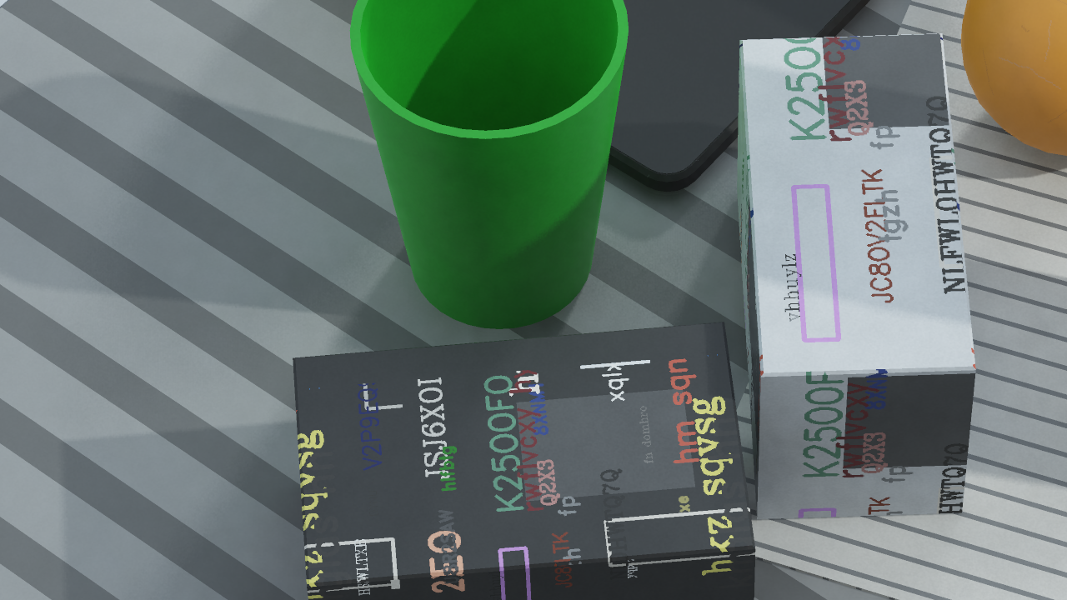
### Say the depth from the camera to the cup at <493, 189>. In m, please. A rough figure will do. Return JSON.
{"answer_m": 1.2}

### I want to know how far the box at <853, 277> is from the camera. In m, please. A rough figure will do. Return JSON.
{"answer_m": 1.2}

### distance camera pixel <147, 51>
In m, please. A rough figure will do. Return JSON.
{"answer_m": 1.4}

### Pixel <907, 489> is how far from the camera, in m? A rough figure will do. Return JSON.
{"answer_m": 1.3}

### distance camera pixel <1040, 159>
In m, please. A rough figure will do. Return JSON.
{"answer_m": 1.3}

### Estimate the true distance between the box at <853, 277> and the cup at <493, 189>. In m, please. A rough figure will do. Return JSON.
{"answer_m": 0.1}

